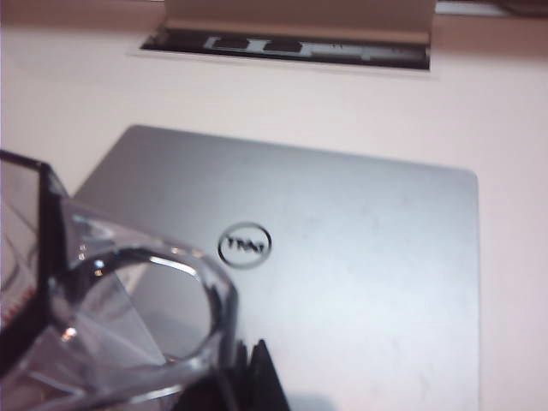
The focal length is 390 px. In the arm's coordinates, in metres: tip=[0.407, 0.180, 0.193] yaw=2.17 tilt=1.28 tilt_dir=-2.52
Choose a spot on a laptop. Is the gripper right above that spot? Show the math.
Laptop: at (347, 253)
Where the gripper would land: below the picture
Gap right in the picture ≈ 0.046 m
Gap up in the picture ≈ 0.125 m
Picture right, in the arm's axes = (cos(yaw), sin(yaw)) = (cos(2.17), sin(2.17)) = (-0.564, 0.826)
Picture up, in the arm's axes = (-sin(yaw), cos(yaw)) = (-0.826, -0.564)
Move = gap right × picture right + gap up × picture up = 0.046 × (-0.564, 0.826) + 0.125 × (-0.826, -0.564) = (-0.129, -0.033) m
Target = tip + move = (0.407, 0.180) + (-0.129, -0.033) = (0.278, 0.147) m
Length of the move = √((-0.129)² + (-0.033)²) = 0.133 m
Lined up (within 0.02 m)? 0.133 ≥ 0.02, so no
